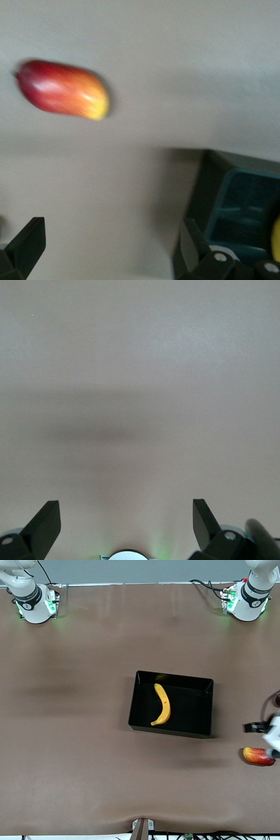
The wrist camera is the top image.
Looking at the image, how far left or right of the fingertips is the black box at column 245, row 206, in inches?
Right by 8.2 inches
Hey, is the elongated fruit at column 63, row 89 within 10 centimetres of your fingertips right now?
No
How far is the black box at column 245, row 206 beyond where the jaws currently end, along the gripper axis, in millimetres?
Approximately 217 millimetres
